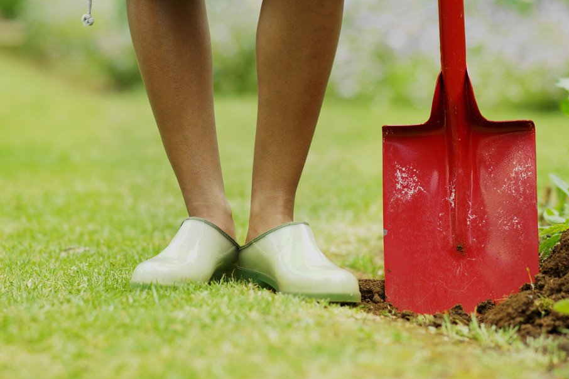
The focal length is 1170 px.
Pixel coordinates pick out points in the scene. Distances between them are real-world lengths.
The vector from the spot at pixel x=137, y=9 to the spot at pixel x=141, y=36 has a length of 0.04 metres.
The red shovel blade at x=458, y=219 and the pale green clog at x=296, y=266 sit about 0.22 metres from each other.
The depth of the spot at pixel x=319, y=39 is 1.52 metres.
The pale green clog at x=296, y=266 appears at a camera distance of 1.49 metres.
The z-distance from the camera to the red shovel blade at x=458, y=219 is 1.52 metres.
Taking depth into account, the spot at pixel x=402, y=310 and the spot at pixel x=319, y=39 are 0.36 metres apart.
